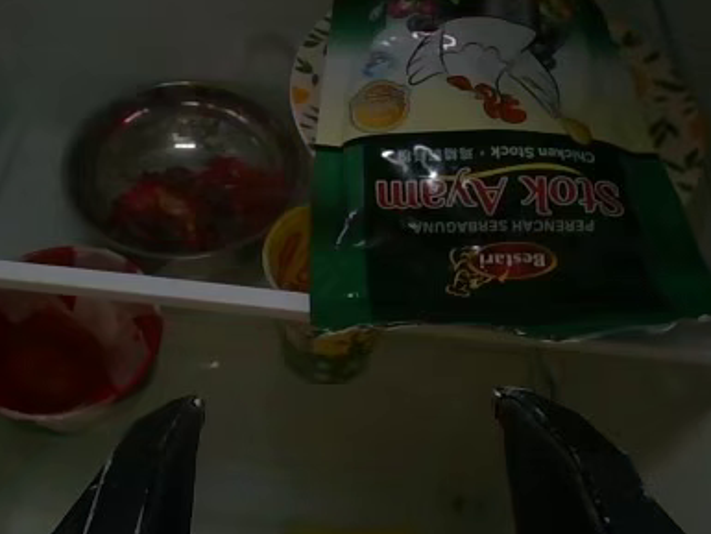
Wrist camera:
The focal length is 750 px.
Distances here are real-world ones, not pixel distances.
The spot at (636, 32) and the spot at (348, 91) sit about 14.5 centimetres from each other.
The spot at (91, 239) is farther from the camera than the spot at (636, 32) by 12.4 centimetres.
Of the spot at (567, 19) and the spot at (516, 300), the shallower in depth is the spot at (516, 300).
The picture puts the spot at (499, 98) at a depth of 28.1 centimetres.
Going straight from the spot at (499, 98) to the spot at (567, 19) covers 5.0 centimetres.
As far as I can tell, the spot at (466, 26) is 28.8 centimetres from the camera.
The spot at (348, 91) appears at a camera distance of 28.6 centimetres.
